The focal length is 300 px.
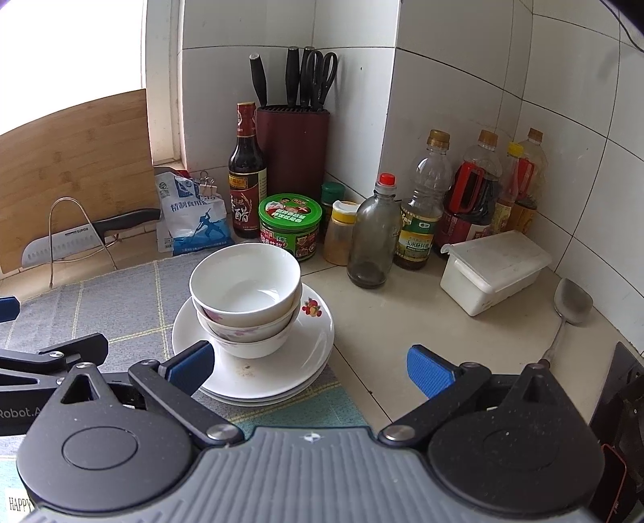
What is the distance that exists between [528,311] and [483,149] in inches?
11.50

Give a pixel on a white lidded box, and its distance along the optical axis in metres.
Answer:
(494, 269), 0.369 metres

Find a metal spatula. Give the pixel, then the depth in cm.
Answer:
(567, 309), 40.3 cm

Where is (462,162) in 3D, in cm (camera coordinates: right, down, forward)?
(27.8, -21.1, 48.1)

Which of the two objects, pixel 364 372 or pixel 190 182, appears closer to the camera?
pixel 364 372

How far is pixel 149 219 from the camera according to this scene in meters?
0.448

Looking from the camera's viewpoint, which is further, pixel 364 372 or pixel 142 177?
pixel 142 177

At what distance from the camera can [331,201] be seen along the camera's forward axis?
0.492m

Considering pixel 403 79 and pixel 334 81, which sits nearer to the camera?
pixel 403 79

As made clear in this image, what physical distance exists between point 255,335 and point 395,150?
13.56 inches

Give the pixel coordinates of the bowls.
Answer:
(246, 298)

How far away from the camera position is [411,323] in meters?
0.380

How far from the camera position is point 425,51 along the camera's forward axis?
339mm

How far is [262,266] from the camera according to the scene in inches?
11.85

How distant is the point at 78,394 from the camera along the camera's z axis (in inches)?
2.38

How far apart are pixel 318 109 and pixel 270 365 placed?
427mm

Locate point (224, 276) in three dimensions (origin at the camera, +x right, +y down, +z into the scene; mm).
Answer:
(-89, 1, 292)

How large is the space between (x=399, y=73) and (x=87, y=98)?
656mm

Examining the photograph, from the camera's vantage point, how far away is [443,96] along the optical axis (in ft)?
1.303

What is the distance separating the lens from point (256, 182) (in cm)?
48.2
